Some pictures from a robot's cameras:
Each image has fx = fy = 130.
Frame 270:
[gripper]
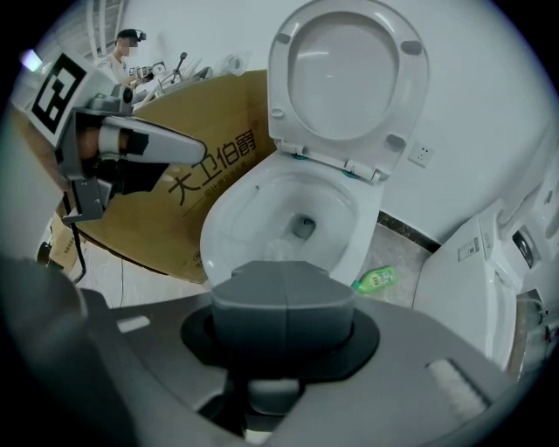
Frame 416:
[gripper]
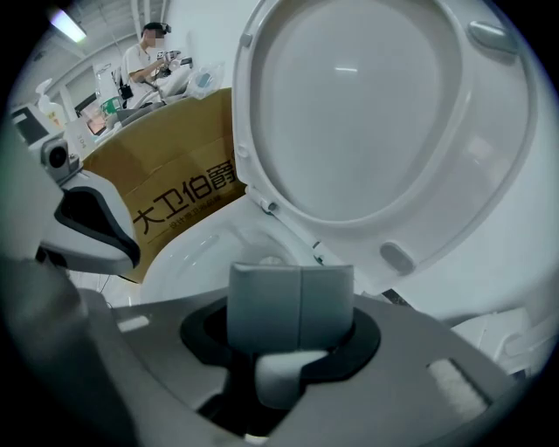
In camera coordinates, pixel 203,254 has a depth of 32.7 centimetres.
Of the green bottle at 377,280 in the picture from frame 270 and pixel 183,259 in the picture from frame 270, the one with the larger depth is the green bottle at 377,280 in the picture from frame 270.
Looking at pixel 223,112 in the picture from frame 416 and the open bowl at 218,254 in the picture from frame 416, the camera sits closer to pixel 223,112 in the picture from frame 416.
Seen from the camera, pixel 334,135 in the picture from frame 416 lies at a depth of 12.0 centimetres.
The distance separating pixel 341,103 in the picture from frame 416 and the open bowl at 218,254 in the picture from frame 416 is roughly 41.3 centimetres.
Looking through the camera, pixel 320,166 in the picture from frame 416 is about 15.3 centimetres away.
